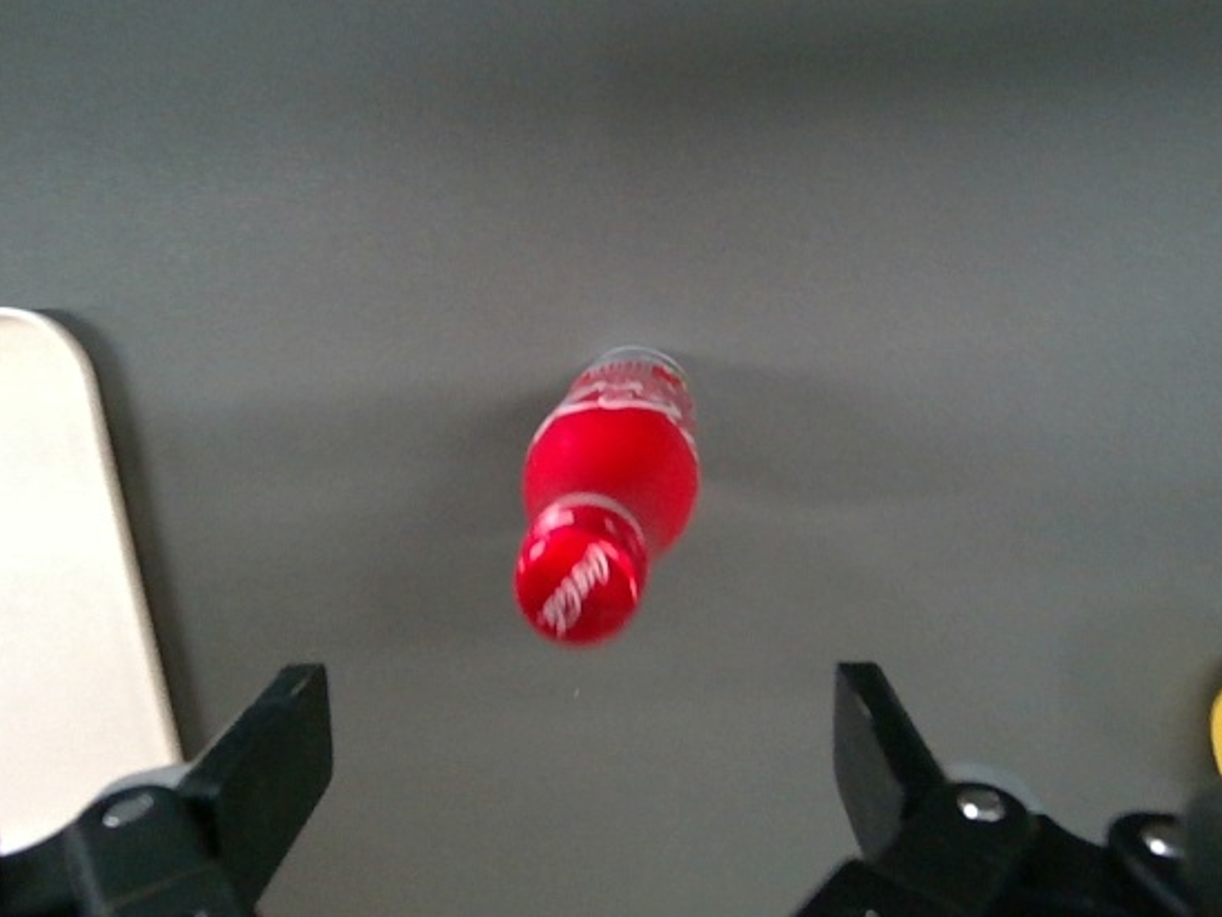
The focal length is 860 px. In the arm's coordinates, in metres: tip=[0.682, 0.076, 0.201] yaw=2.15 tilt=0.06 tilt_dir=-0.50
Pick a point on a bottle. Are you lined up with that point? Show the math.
Bottle: pixel (613, 470)
Spot straight below the gripper: (585, 624)
Error right in the picture ≈ 0.004 m
Error up in the picture ≈ 0.024 m
Picture right, in the arm's axes = (cos(yaw), sin(yaw)) = (cos(2.15), sin(2.15)) = (-0.547, 0.837)
Picture up, in the arm's axes = (-sin(yaw), cos(yaw)) = (-0.837, -0.547)
Move = error right × picture right + error up × picture up = 0.004 × (-0.547, 0.837) + 0.024 × (-0.837, -0.547) = (-0.022, -0.010) m
Target = tip + move = (0.682, 0.076) + (-0.022, -0.010) = (0.660, 0.066) m
Length of the move = √((-0.022)² + (-0.010)²) = 0.024 m
Lined up (within 0.02 m)? 0.024 ≥ 0.02, so no
